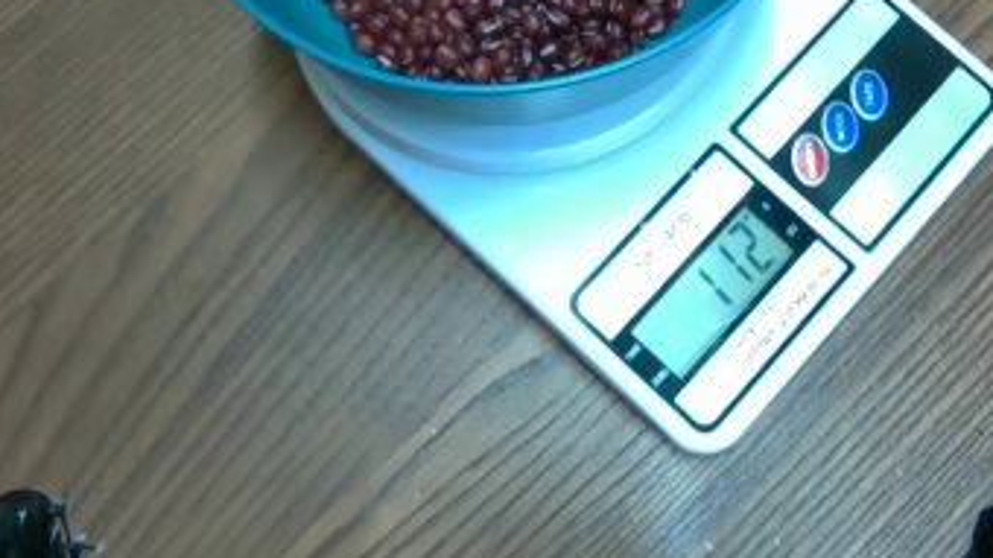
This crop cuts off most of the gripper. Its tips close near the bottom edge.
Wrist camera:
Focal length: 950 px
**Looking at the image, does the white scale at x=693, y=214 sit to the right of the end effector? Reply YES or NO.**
YES

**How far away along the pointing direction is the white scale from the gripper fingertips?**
0.182 meters

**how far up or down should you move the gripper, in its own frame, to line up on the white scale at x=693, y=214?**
0.052 meters down

